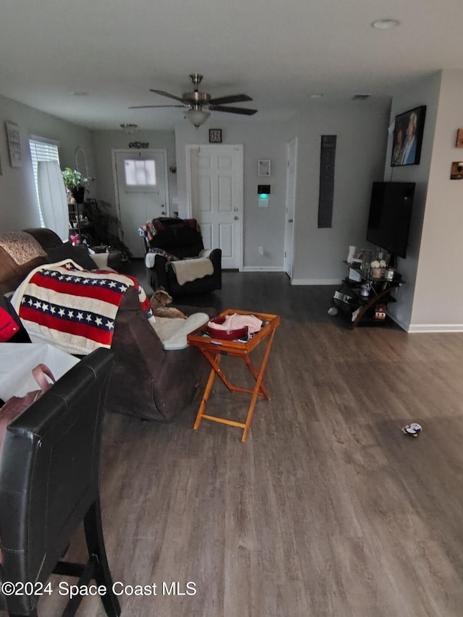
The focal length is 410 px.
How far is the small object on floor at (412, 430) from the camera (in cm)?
250.6
